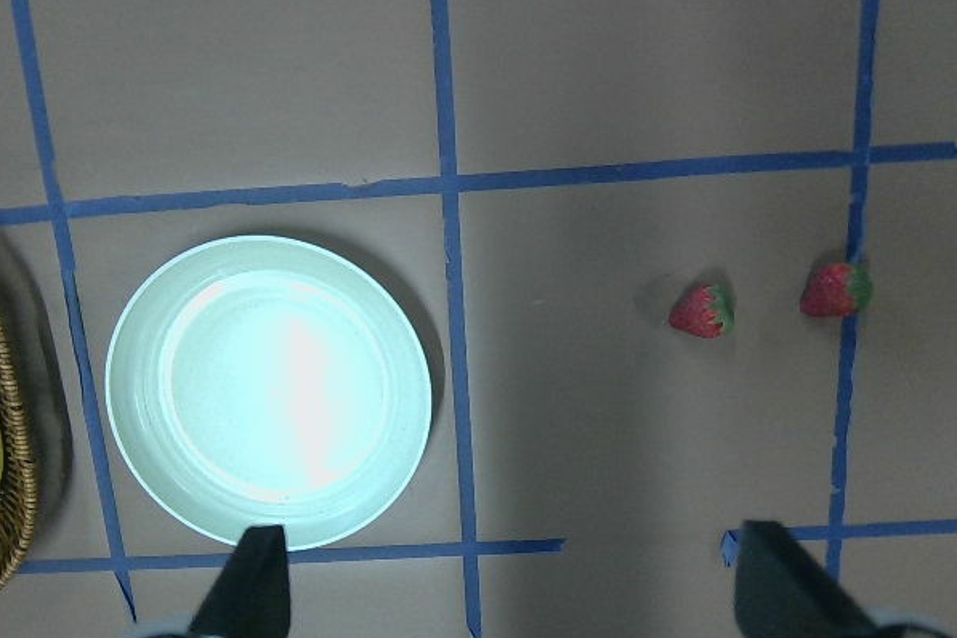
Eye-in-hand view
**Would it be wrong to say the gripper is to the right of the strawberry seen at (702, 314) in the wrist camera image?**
Yes.

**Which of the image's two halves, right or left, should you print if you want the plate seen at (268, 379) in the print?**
Left.

